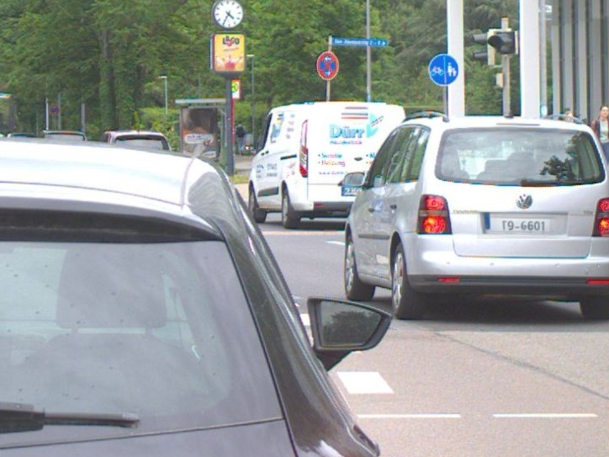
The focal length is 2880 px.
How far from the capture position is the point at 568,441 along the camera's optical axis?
45.5 feet

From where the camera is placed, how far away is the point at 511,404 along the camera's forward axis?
15.8m

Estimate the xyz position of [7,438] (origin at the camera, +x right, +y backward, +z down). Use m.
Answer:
(-0.43, -4.18, 0.30)

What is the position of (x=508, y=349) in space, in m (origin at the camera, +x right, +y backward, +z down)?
(1.38, -19.57, 0.81)

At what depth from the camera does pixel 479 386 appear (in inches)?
667

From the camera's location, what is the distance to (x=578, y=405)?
15.8m

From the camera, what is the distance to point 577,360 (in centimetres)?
1870

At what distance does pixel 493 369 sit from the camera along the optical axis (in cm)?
1820

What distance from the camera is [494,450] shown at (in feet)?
44.0

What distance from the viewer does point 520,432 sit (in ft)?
46.8

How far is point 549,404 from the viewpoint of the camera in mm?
15767
